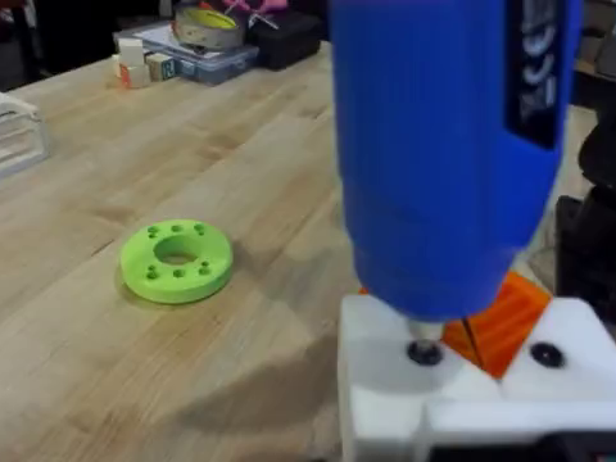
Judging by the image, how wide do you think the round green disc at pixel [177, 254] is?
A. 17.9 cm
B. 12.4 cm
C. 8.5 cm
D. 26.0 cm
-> C. 8.5 cm
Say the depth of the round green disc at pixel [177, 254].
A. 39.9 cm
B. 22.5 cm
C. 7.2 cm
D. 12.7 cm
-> A. 39.9 cm
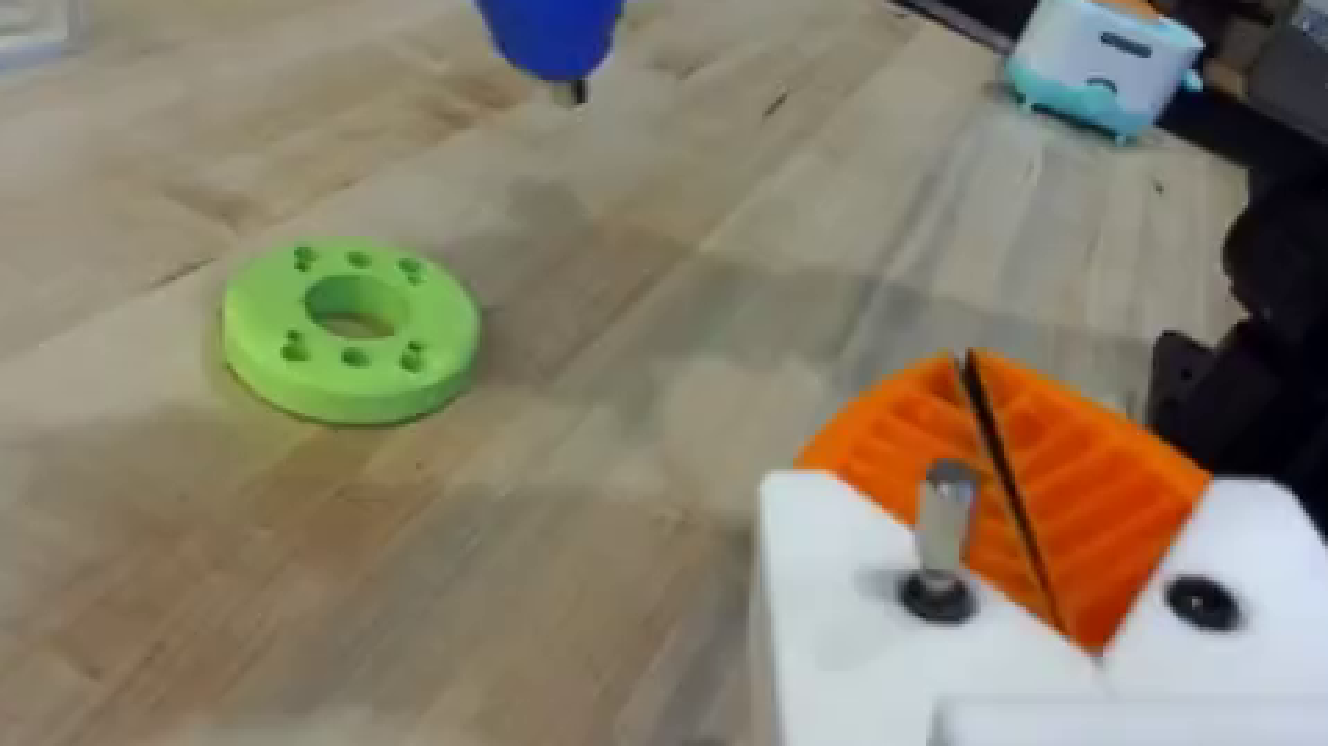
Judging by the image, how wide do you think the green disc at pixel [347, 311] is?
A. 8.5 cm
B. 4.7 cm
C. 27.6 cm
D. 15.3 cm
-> A. 8.5 cm
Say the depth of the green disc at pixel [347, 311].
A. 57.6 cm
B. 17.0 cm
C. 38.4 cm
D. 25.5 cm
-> C. 38.4 cm
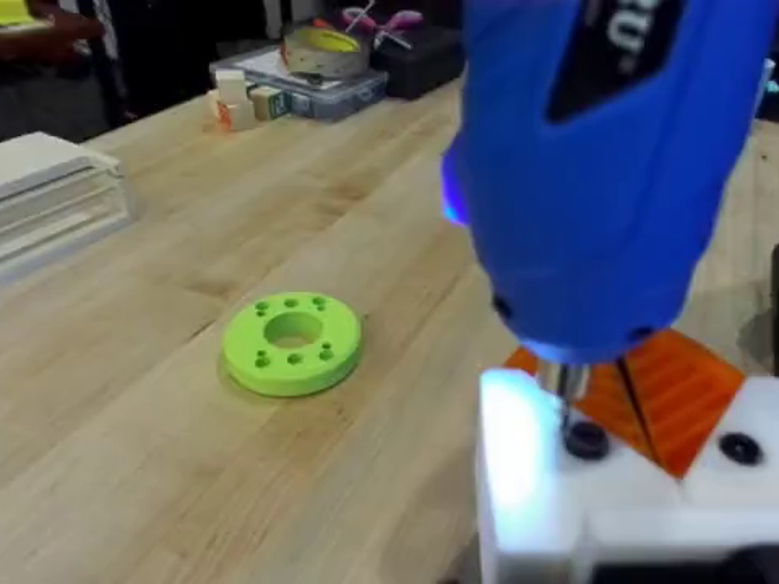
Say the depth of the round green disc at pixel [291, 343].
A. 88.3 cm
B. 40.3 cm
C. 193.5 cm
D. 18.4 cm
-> B. 40.3 cm
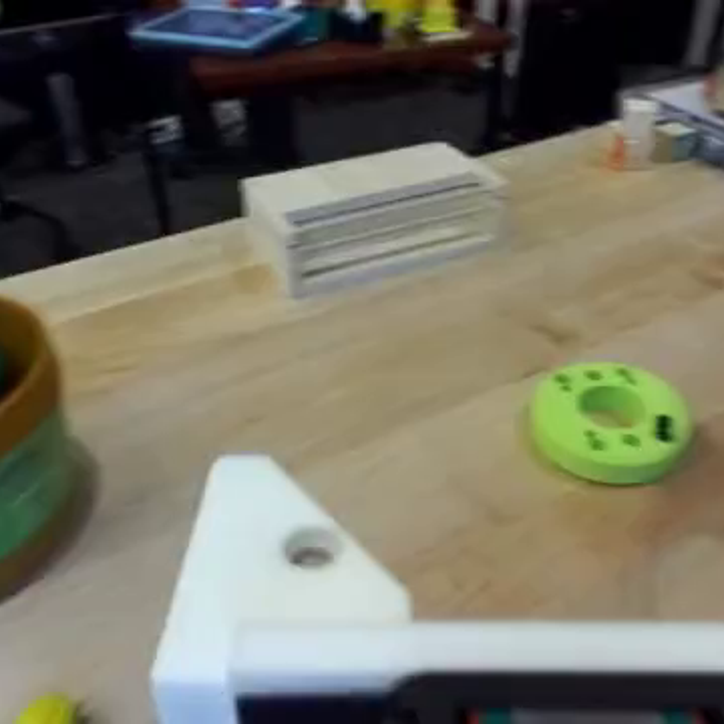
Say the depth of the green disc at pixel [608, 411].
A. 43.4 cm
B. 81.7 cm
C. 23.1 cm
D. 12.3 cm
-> A. 43.4 cm
